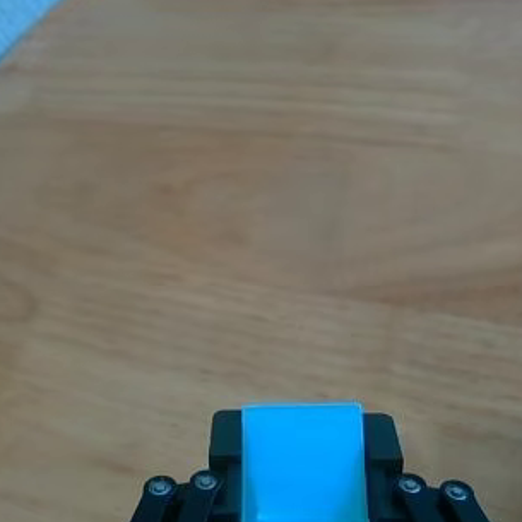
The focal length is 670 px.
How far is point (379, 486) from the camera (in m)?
0.150
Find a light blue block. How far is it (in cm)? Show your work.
Location: (305, 485)
Edge pixels: (244, 469), (364, 467)
Apparent size = √((364 − 244)² + (469 − 467)²) = 120 px
Real size ≈ 2.8 cm
Distance from the camera = focal length × real size / apparent size = 670 × 2.8 / 120 = 15.6 cm
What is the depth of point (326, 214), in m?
0.302
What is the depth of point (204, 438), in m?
0.274
